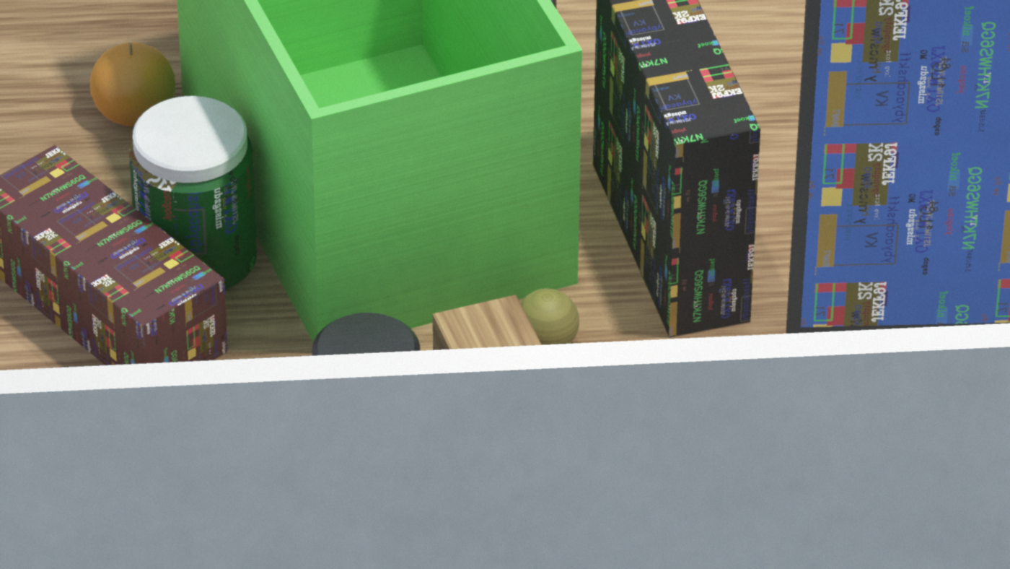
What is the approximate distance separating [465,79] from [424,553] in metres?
0.461

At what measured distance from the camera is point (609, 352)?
2.849 meters

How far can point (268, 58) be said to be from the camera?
3321mm

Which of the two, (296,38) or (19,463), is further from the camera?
(296,38)

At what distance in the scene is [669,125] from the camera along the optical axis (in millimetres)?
3300

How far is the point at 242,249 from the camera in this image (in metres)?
3.427

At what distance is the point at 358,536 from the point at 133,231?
530mm

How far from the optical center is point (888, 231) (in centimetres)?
320.3

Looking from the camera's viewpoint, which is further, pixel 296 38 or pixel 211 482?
pixel 296 38

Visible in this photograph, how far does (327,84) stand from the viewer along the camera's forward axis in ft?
11.849

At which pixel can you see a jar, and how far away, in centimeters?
(198,181), 336.4 centimeters

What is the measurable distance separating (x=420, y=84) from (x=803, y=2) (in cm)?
51.3

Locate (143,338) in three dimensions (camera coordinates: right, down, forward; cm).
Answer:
(-25.2, 3.8, 332.2)

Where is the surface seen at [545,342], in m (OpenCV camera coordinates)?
(0.029, 0.041, 3.371)

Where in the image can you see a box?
(677, 159)

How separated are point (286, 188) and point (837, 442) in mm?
612

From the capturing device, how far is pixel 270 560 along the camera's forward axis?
293.2 cm

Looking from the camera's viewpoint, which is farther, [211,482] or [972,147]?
[972,147]

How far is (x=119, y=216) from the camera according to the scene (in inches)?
133.75
